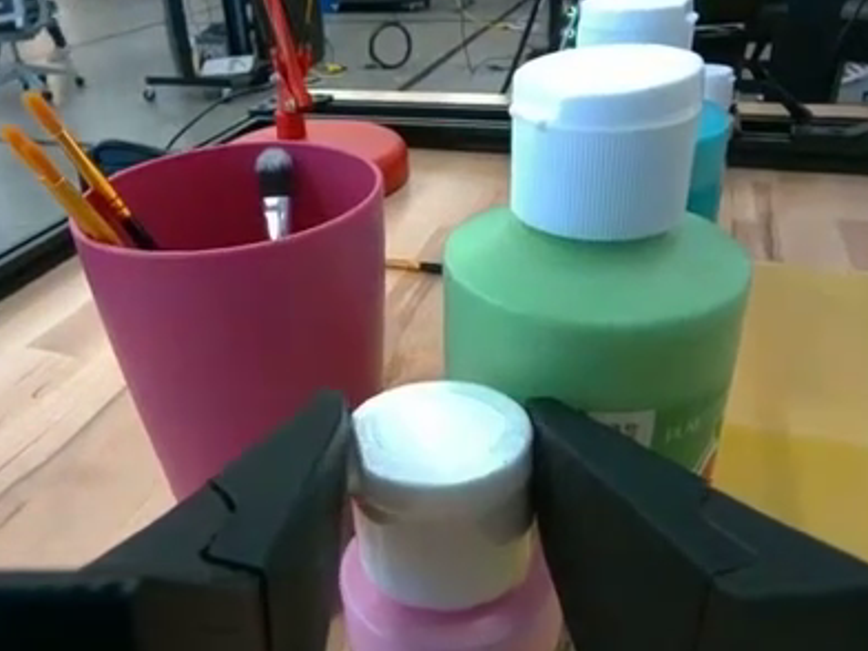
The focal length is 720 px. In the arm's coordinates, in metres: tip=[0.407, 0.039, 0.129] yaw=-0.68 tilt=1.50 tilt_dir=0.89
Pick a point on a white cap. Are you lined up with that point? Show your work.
White cap: pixel (437, 474)
Where the gripper would land if it went straight down: (437, 423)
Offset right in the image ≈ -0.002 m
Offset up in the image ≈ -0.017 m
Image right, in the arm's axes = (cos(yaw), sin(yaw)) = (cos(-0.68), sin(-0.68)) = (0.778, -0.629)
Image up, in the arm's axes = (-sin(yaw), cos(yaw)) = (0.629, 0.778)
Move = offset right × image right + offset up × image up = -0.002 × (0.778, -0.629) + (-0.017) × (0.629, 0.778) = (-0.012, -0.012) m
Target = tip + move = (0.407, 0.039) + (-0.012, -0.012) = (0.395, 0.027) m
Distance to move = √((-0.012)² + (-0.012)²) = 0.017 m
Lined up (within 0.02 m)? 0.017 < 0.02, so yes
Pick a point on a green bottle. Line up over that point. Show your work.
Green bottle: pixel (598, 273)
Where the gripper would land if it went straight down: (437, 423)
Offset right in the image ≈ 0.022 m
Offset up in the image ≈ 0.003 m
Image right, in the arm's axes = (cos(yaw), sin(yaw)) = (cos(-0.68), sin(-0.68)) = (0.778, -0.629)
Image up, in the arm's axes = (-sin(yaw), cos(yaw)) = (0.629, 0.778)
Move = offset right × image right + offset up × image up = 0.022 × (0.778, -0.629) + 0.003 × (0.629, 0.778) = (0.019, -0.012) m
Target = tip + move = (0.407, 0.039) + (0.019, -0.012) = (0.426, 0.027) m
Distance to move = √(0.019² + (-0.012)²) = 0.022 m
Lined up to begin with (within 0.02 m)? 0.022 ≥ 0.02, so no
